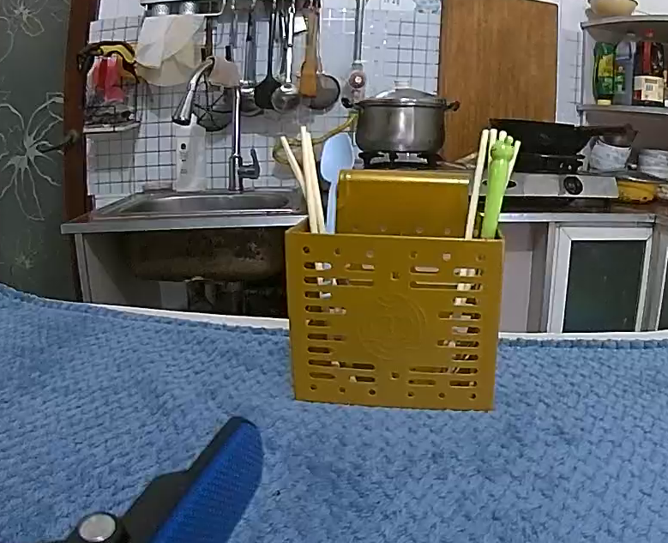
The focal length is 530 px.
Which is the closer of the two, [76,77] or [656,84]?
[656,84]

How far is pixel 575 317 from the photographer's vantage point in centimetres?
129.3

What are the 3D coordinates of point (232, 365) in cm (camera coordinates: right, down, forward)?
(-9.2, 8.1, 45.7)

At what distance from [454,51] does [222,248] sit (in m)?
1.00

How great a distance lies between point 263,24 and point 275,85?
228mm

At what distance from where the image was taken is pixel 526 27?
1.60m

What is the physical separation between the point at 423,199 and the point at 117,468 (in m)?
0.30

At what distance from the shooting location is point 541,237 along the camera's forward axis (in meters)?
1.25

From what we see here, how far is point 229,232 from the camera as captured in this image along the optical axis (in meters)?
1.26

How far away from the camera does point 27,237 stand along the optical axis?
1.76 metres

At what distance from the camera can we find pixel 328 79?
1.60 meters

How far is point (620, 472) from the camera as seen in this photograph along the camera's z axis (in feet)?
0.91

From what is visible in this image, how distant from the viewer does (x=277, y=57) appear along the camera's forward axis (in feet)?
5.12

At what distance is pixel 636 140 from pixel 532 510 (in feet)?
6.09

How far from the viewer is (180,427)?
1.180ft

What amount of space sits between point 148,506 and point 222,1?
5.591 ft

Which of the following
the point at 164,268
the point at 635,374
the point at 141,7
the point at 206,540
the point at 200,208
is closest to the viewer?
the point at 206,540

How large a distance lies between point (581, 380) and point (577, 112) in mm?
1614

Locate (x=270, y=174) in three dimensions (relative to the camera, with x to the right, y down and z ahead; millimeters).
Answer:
(-210, -303, 1666)

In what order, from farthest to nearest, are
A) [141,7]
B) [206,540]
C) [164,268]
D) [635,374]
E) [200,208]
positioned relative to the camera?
[141,7] > [200,208] > [164,268] > [635,374] > [206,540]

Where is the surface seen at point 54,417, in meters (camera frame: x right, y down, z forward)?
(-0.228, 0.110, 0.365)

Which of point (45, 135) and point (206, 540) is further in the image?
point (45, 135)
